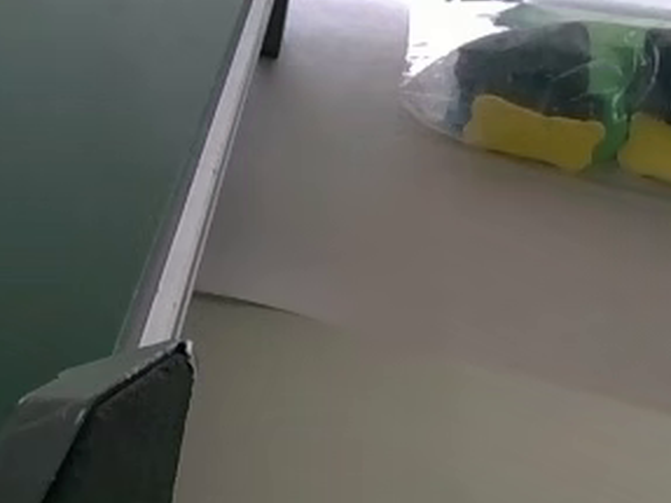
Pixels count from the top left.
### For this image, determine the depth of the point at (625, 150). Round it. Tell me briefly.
The point at (625, 150) sits about 46 cm away.

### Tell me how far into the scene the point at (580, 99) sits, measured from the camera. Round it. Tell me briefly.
That's 46 cm.

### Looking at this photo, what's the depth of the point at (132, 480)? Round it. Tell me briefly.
That's 8 cm.

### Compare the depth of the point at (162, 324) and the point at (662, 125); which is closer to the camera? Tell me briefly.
That's the point at (162, 324).

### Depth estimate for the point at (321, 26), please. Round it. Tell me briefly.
62 cm from the camera.

